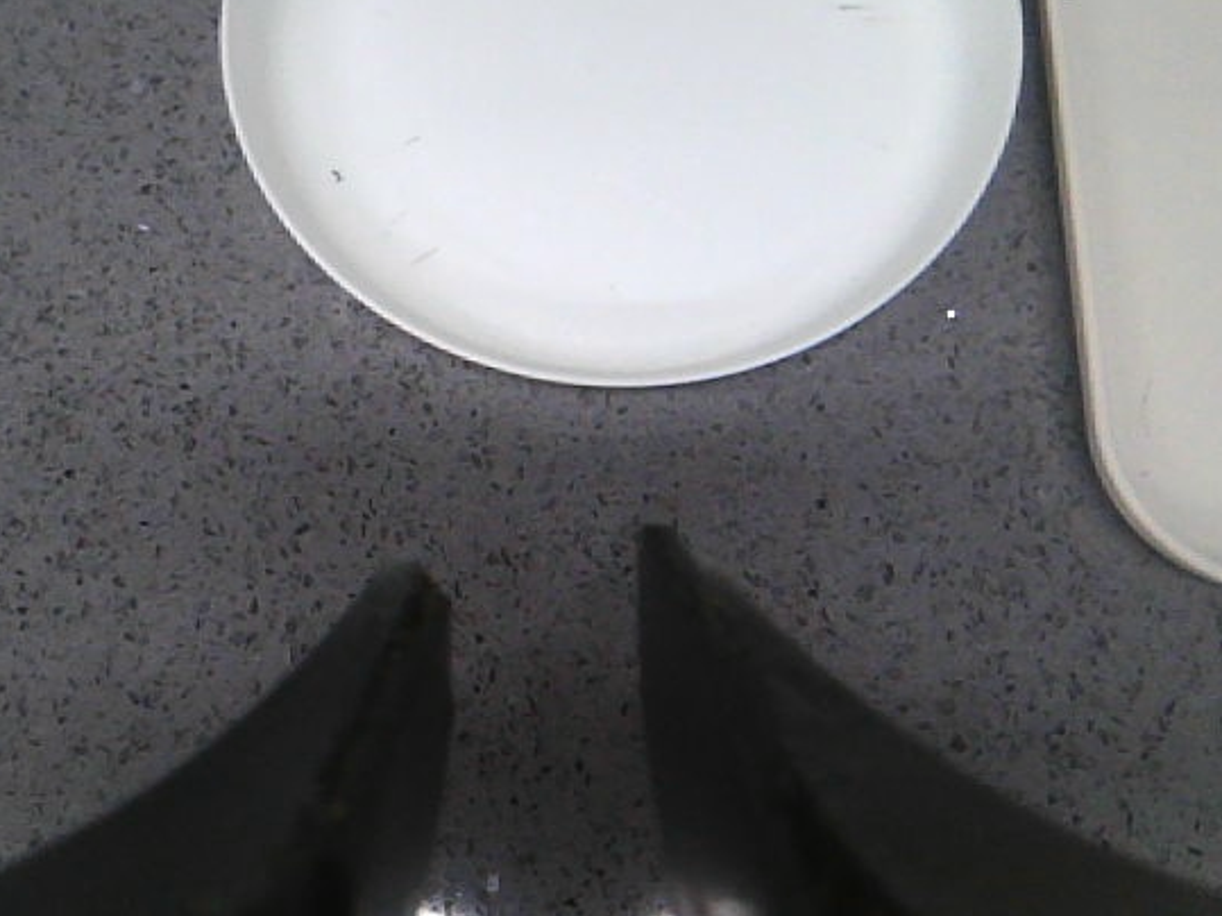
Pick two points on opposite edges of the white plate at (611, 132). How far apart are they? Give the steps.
True size ≈ 17.2 cm
Edges: (239, 133), (1005, 133)
Size in the image = 1005 − 239 = 766 px
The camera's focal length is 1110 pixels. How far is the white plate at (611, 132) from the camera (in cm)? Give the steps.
Distance from the camera = focal length × true size ÷ size in the image = 1110 × 17.2 ÷ 766 = 24.9 cm
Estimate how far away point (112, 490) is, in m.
0.247
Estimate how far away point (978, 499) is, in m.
0.240
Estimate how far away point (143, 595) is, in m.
0.240
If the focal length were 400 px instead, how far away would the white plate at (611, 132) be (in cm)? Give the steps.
Distance from the camera = focal length × true size ÷ size in the image = 400 × 17.2 ÷ 766 = 9.0 cm
